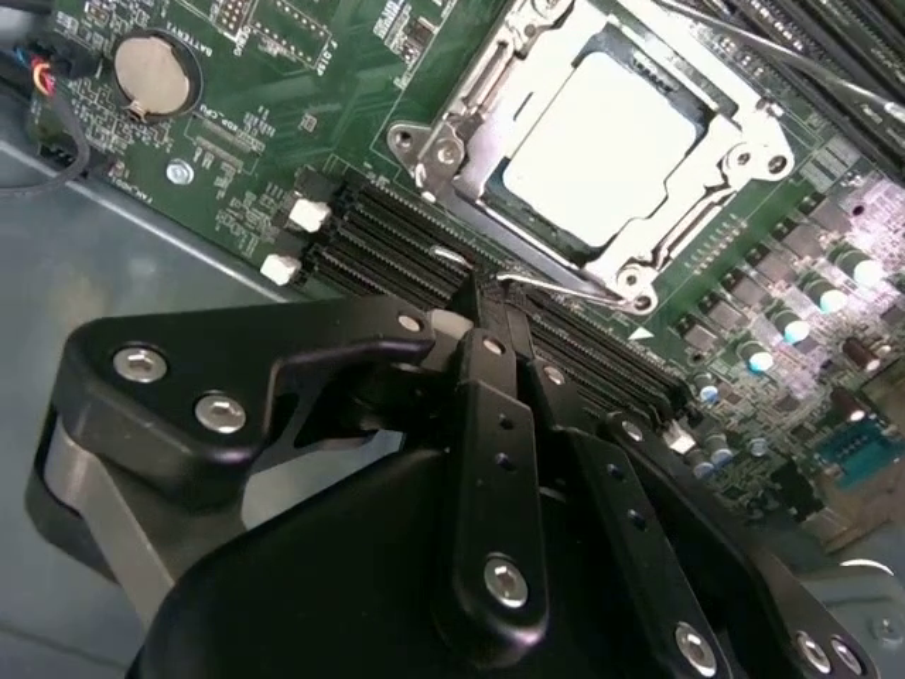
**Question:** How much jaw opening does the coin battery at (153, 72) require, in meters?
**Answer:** Approximately 0.023 m.

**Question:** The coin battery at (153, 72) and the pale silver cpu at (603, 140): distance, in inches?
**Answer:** Somewhere around 4.9 in.

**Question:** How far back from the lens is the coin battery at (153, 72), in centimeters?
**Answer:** That's 15.0 cm.

